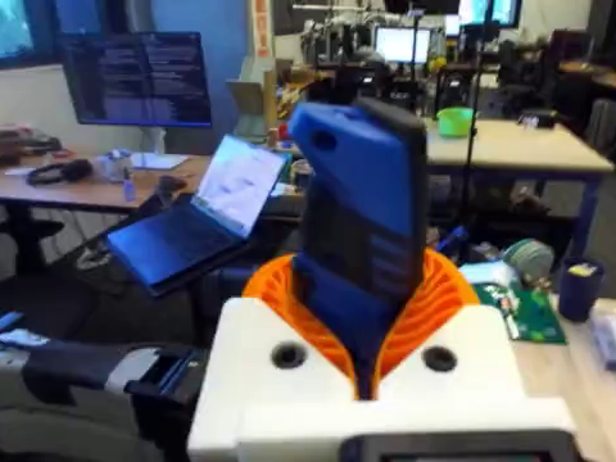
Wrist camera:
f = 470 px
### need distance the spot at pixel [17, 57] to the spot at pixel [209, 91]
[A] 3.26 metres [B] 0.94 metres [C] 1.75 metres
[B] 0.94 metres

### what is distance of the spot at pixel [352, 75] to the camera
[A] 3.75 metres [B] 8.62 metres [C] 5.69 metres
[A] 3.75 metres

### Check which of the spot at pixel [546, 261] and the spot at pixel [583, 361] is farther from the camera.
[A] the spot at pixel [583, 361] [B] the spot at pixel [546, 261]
[B] the spot at pixel [546, 261]

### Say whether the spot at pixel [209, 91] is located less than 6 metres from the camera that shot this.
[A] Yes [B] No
[A] Yes

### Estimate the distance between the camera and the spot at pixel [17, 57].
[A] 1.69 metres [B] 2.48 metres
[B] 2.48 metres

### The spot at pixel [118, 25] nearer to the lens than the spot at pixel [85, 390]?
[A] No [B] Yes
[A] No

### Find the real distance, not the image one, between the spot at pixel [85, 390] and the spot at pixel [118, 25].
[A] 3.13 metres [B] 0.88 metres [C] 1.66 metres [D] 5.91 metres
[A] 3.13 metres

